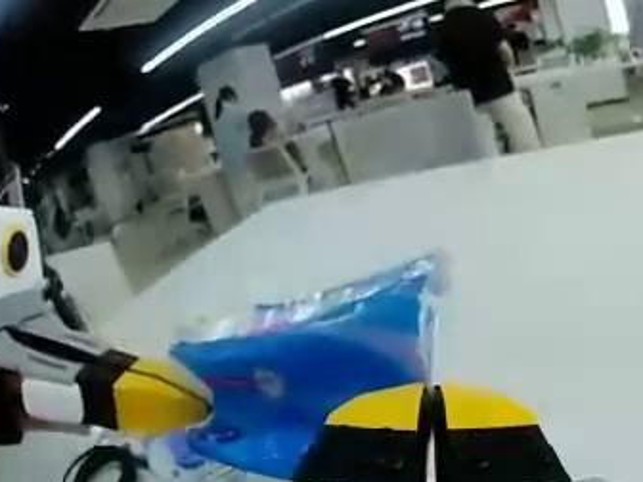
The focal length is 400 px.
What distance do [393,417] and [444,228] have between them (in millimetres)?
590

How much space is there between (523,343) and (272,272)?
50.4 cm

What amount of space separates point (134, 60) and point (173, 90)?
29.79 inches

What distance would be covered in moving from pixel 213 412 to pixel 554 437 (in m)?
0.22

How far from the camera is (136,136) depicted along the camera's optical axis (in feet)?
17.61

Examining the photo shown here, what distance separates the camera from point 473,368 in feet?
1.09

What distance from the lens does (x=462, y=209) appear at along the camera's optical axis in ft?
2.27

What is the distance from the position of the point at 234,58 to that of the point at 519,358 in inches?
210.45

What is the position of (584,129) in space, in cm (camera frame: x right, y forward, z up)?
(193.2, 247.7, 82.7)

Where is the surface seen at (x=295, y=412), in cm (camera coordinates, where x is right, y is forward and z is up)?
(-1.4, 16.0, -7.1)

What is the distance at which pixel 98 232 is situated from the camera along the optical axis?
483.1 cm

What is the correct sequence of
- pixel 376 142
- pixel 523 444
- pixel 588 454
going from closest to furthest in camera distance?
pixel 523 444
pixel 588 454
pixel 376 142

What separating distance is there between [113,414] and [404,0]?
550.9 cm

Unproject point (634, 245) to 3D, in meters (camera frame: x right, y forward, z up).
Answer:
(0.358, 0.370, -0.014)

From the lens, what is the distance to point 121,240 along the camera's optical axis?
187.14 inches

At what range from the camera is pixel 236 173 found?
3831 mm

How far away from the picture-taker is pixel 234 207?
4.47 m

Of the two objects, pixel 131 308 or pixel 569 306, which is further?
pixel 131 308

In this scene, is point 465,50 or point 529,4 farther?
point 529,4

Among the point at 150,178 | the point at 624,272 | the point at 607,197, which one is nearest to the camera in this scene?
the point at 624,272

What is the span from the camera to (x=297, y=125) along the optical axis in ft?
12.33

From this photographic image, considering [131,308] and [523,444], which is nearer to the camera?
[523,444]

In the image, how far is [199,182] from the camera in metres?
4.68
